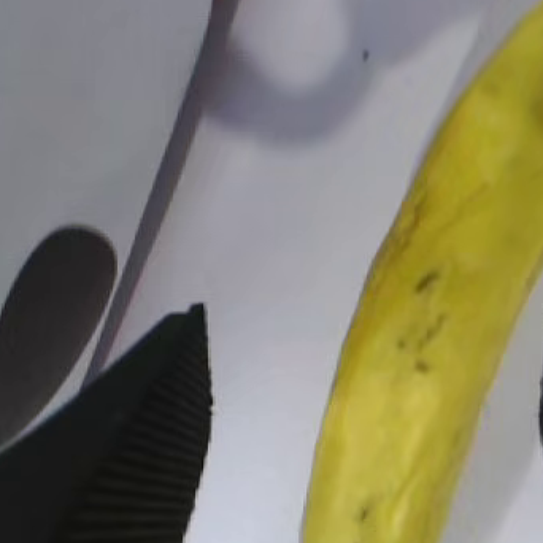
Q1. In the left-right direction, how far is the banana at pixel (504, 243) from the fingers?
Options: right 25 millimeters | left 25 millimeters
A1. right 25 millimeters

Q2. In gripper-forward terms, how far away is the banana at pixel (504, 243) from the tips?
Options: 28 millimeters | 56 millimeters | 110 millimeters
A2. 28 millimeters

